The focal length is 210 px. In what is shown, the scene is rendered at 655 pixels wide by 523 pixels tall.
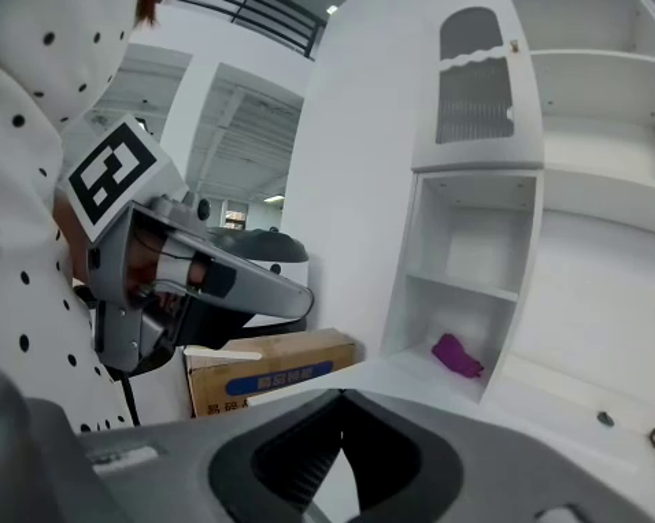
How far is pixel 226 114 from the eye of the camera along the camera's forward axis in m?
2.080

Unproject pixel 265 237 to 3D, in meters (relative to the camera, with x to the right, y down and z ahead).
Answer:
(-0.267, -0.105, 0.880)

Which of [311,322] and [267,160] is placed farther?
[267,160]

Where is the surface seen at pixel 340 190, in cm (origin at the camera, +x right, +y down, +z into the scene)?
(6.5, -37.4, 107.7)

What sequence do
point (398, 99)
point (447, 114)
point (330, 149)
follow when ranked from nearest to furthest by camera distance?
1. point (447, 114)
2. point (398, 99)
3. point (330, 149)

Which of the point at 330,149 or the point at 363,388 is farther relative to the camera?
the point at 330,149

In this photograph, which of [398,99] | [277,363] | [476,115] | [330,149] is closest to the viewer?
[476,115]

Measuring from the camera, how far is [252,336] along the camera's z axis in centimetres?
82.2

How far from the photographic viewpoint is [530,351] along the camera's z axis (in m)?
0.377

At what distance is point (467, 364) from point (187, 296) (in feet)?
1.968

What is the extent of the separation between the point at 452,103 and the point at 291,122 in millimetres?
2483

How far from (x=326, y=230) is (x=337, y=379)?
2.839 feet

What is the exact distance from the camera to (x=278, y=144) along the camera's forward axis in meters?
2.960

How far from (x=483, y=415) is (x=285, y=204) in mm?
1700

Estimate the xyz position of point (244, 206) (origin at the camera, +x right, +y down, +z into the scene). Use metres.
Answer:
(-2.564, -1.737, 6.223)

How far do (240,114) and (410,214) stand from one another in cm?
270.2

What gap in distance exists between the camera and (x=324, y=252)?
1.157m

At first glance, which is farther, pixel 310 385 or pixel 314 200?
pixel 314 200

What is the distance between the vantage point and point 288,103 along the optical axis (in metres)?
1.718

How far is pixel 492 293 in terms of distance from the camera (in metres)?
0.321

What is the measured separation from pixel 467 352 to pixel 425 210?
450mm

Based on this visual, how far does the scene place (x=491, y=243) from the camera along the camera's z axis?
1.665 feet

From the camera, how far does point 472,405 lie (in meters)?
0.307
